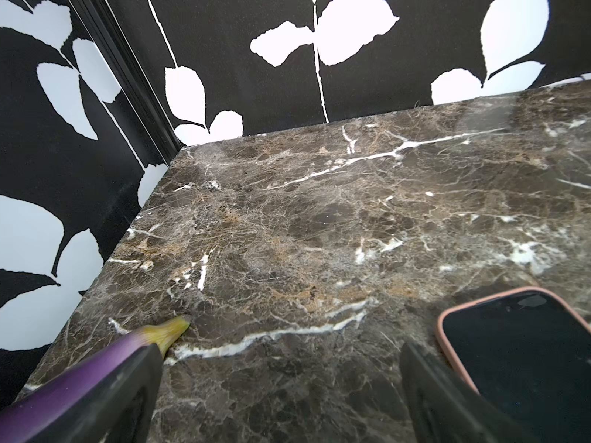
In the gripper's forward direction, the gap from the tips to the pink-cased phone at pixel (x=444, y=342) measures 40 mm.
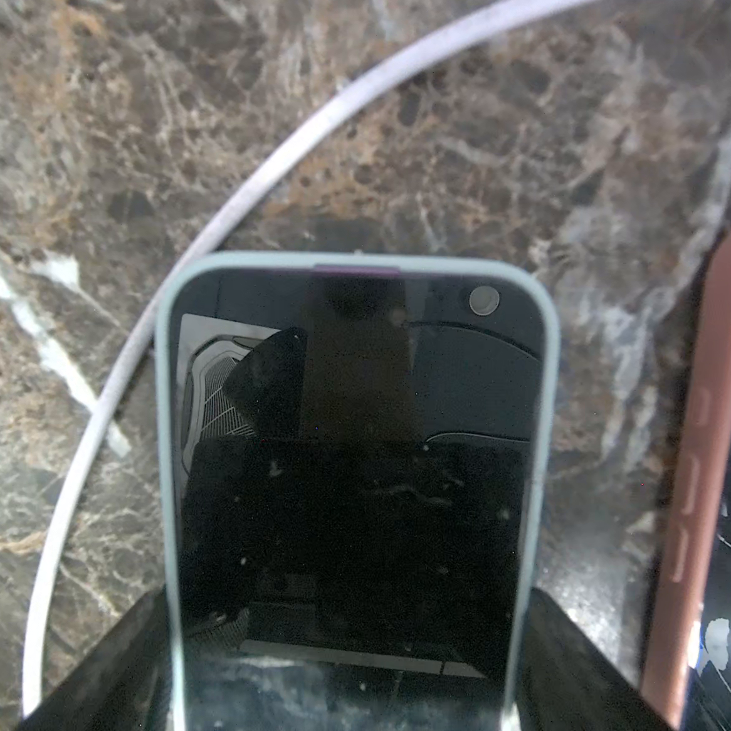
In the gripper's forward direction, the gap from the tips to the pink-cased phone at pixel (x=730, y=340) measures 8 mm.
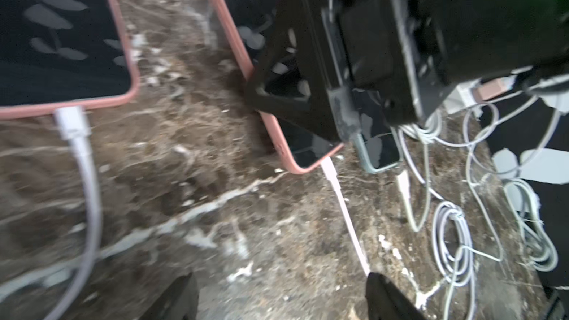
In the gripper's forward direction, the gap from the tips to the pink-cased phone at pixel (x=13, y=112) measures 50 mm.
